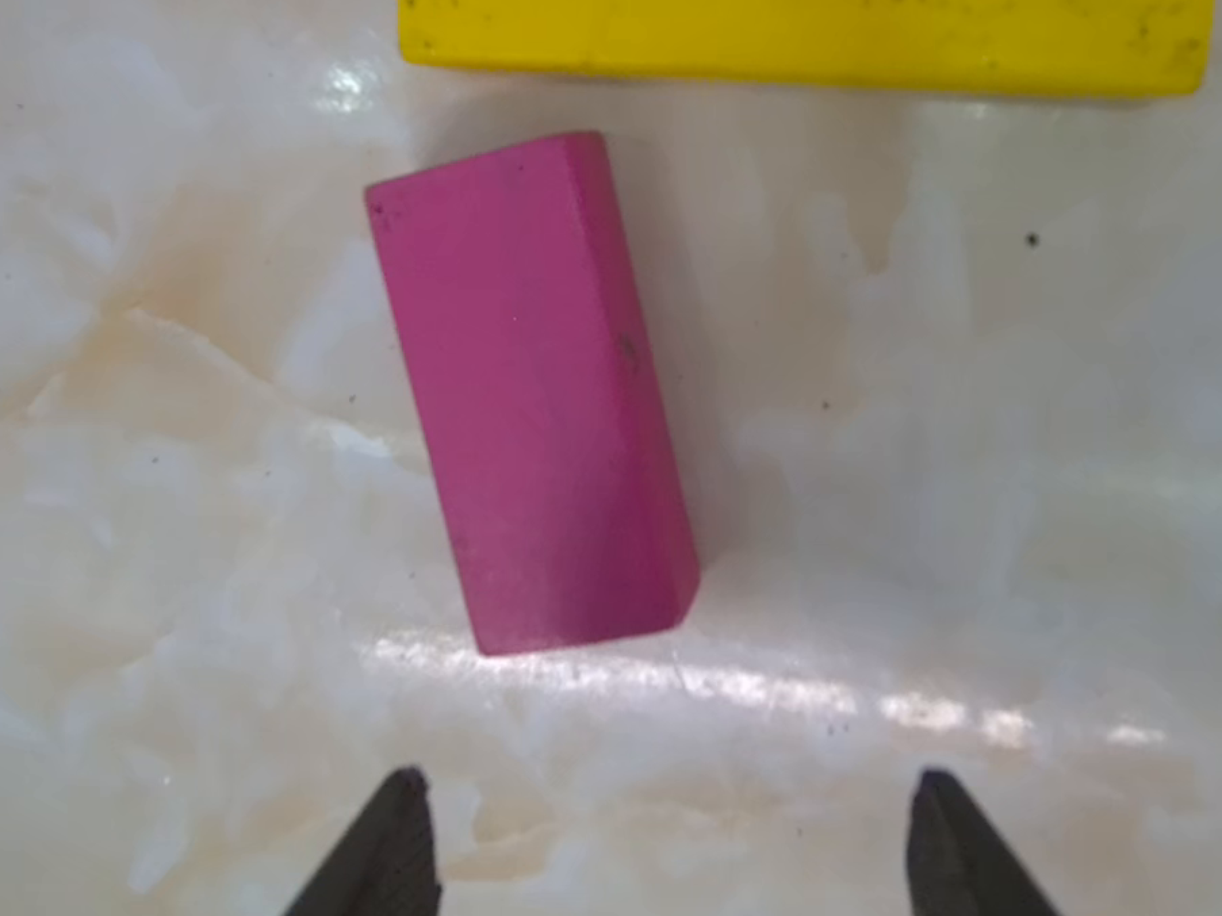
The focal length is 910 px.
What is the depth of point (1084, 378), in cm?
11.7
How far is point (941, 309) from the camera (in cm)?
11.9
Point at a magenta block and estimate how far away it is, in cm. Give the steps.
Position in the image: (495, 232)
Edge pixels: (481, 156), (591, 642)
Size in pixels = √((591 - 481)² + (642 - 156)²) = 498 px
Actual size ≈ 6.0 cm
Depth = focal length × actual size / size in pixels = 910 × 6.0 / 498 = 11.0 cm
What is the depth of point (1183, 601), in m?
0.118
